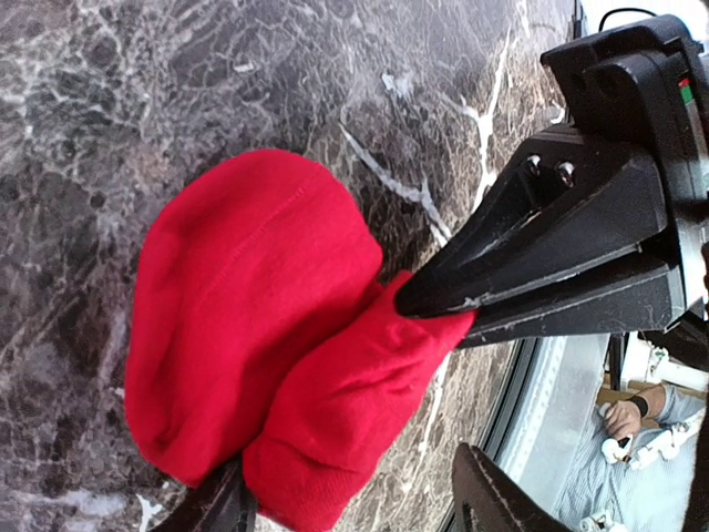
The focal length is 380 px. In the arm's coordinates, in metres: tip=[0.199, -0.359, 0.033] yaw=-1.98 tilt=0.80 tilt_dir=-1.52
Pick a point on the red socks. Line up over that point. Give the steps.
Red socks: at (255, 365)
Spot straight below the gripper: (353, 466)
Offset right in the image ≈ -0.019 m
Offset up in the image ≈ 0.031 m
Image right, in the arm's axes = (cos(yaw), sin(yaw)) = (cos(-1.98), sin(-1.98)) = (-0.398, -0.917)
Image up, in the arm's axes = (-sin(yaw), cos(yaw)) = (0.917, -0.398)
Move = offset right × image right + offset up × image up = -0.019 × (-0.398, -0.917) + 0.031 × (0.917, -0.398) = (0.036, 0.005) m
Target = tip + move = (0.199, -0.359) + (0.036, 0.005) = (0.235, -0.354) m
Length of the move = √(0.036² + 0.005²) = 0.036 m
Lined up to begin with (within 0.02 m)? 0.036 ≥ 0.02, so no
